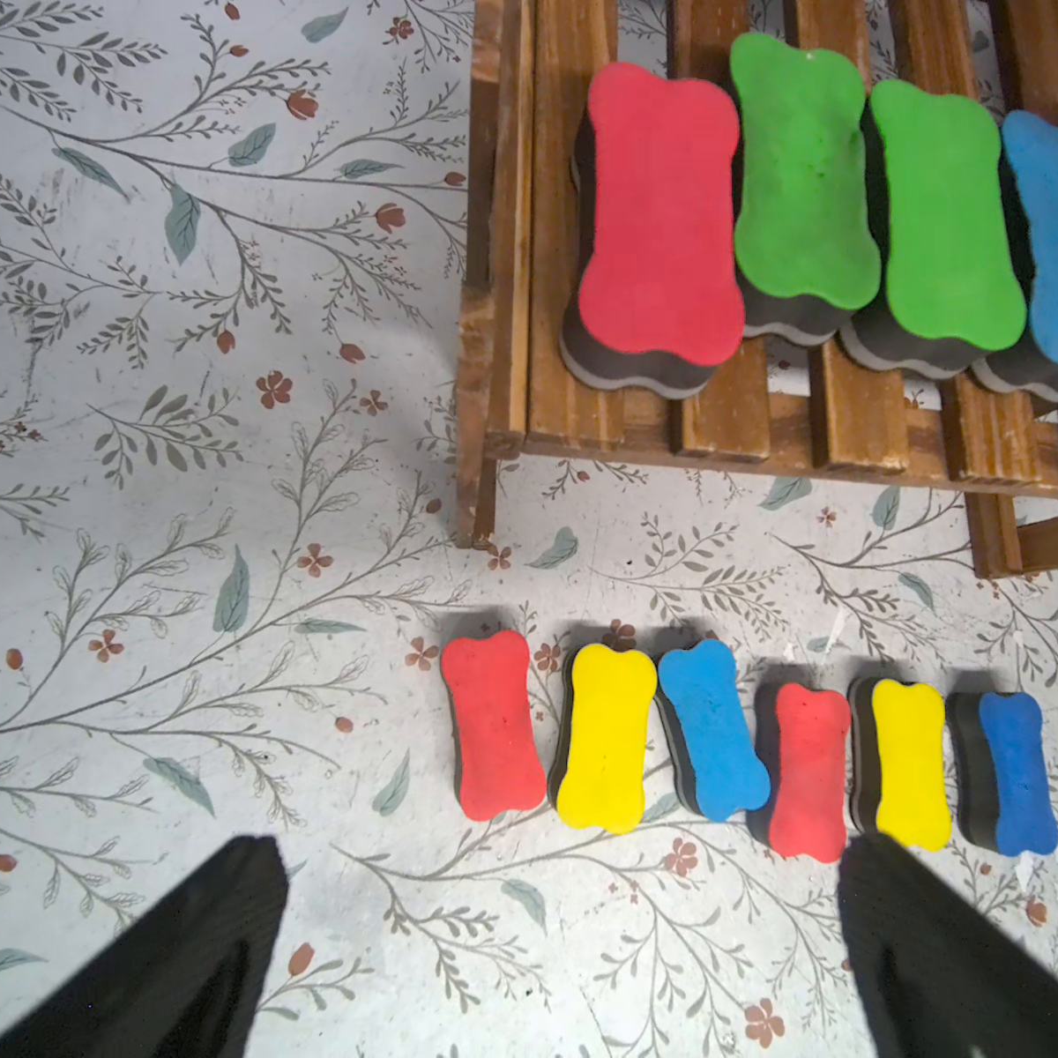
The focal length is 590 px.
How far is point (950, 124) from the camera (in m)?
0.158
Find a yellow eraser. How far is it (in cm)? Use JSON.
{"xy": [614, 677], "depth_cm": 26.1}
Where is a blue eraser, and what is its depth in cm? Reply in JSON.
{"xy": [719, 769], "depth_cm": 26.1}
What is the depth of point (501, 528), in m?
0.285
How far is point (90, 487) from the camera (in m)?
0.256
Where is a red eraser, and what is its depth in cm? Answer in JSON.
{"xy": [484, 666], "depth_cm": 25.1}
